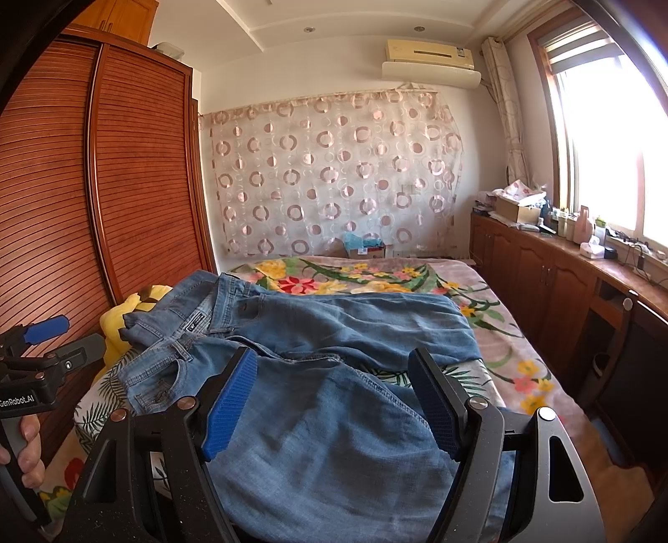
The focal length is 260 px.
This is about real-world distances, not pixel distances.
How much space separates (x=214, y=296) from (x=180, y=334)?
0.089 meters

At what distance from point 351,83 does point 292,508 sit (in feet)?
7.947

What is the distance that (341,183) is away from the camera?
199.5 cm

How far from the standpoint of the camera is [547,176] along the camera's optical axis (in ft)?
4.208

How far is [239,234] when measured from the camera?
2.225 meters

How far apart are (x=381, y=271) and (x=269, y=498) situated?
1233mm

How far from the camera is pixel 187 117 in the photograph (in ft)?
3.576

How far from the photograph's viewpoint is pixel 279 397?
7.71 inches

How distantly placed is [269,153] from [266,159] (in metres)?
0.054

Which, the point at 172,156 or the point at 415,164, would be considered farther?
the point at 415,164

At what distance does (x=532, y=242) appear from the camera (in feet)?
3.973

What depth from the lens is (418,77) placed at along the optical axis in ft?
5.067

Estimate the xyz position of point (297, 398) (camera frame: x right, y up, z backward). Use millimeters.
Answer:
(-26, -83, -192)

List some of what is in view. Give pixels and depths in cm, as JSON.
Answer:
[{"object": "cabinets", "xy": [543, 284], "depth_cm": 112.4}]

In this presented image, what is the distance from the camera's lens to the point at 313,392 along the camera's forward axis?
7.65 inches

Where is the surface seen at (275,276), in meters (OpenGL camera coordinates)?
(-0.260, 0.065, -1.241)

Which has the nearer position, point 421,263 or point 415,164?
point 421,263

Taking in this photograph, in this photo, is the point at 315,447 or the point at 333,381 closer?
the point at 315,447
